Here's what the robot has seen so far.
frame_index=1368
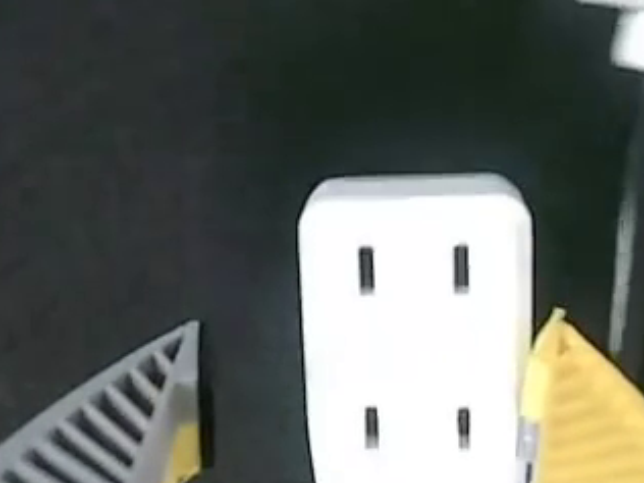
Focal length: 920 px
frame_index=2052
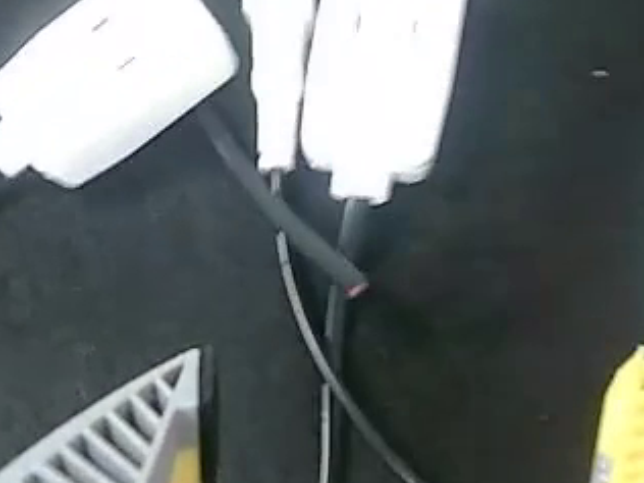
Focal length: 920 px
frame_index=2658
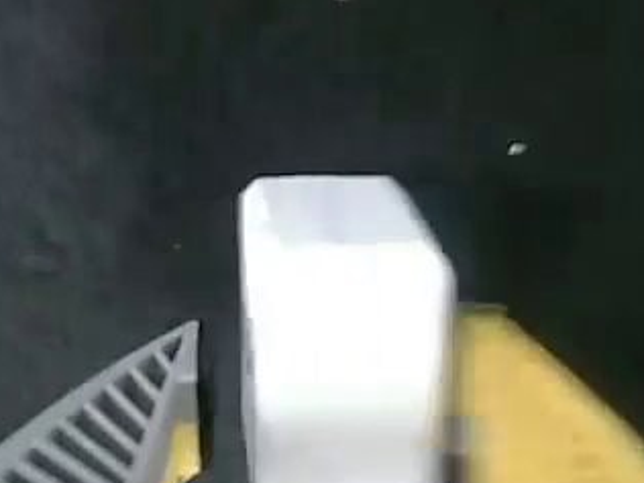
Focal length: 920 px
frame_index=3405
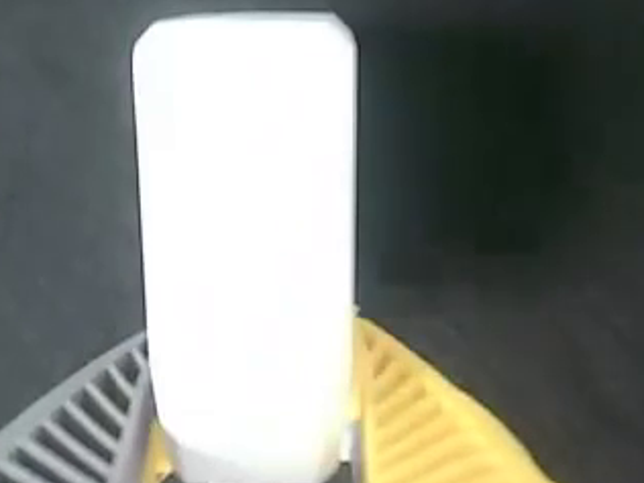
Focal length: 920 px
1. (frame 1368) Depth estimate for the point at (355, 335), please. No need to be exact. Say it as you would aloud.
five inches
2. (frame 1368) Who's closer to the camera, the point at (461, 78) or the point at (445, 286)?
the point at (445, 286)
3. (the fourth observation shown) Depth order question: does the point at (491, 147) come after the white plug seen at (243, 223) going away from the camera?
yes
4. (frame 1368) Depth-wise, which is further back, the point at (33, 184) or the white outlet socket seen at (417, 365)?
the point at (33, 184)
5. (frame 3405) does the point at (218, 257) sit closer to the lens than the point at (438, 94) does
yes
